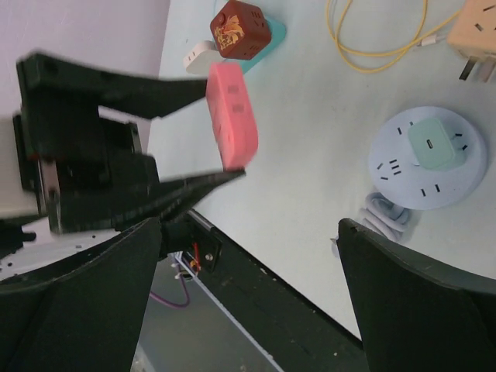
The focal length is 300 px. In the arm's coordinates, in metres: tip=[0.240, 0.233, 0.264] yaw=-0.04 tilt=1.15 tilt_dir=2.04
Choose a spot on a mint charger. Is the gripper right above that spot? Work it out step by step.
Mint charger: pixel (432, 145)
Going straight down, the gripper lands at: (412, 210)
Gap right in the image: about 0.032 m
Gap up in the image: about 0.054 m
Image right, in the arm's axes = (cos(yaw), sin(yaw)) = (cos(-0.04), sin(-0.04)) = (0.999, -0.040)
Image up, in the arm's axes = (-sin(yaw), cos(yaw)) = (0.040, 0.999)
Move = gap right * image right + gap up * image up = 0.032 * (0.999, -0.040) + 0.054 * (0.040, 0.999) = (0.034, 0.053) m
Goal = tip + move = (0.240, 0.233) + (0.034, 0.053) = (0.274, 0.286) m
Length of the move = sqrt(0.034^2 + 0.053^2) = 0.063 m
Lined up (within 0.02 m)? 0.063 >= 0.02, so no
